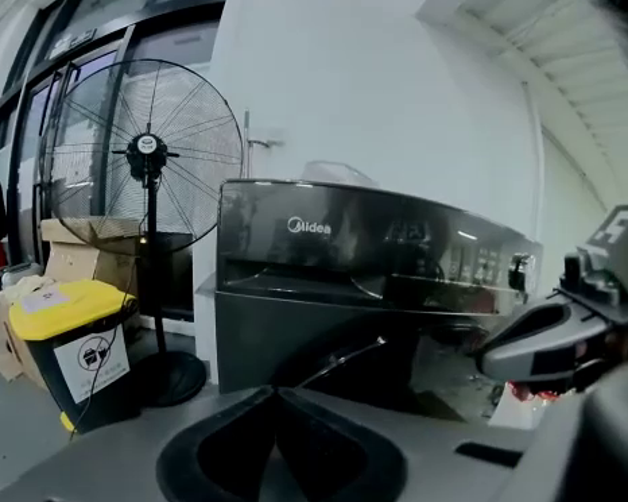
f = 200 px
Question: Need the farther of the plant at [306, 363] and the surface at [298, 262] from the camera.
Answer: This image doesn't seem to have a plant in it.

Question: Who's farther from the camera here, the surface at [140, 193] or the pedestal fan at [147, 159]?
Answer: That's the surface at [140, 193].

Question: Give a pixel on any machine, and its distance along the optical axis in cm.
Answer: [369, 281], 24 cm

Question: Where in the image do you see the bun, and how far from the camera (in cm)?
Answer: This image doesn't seem to have a bun in it.

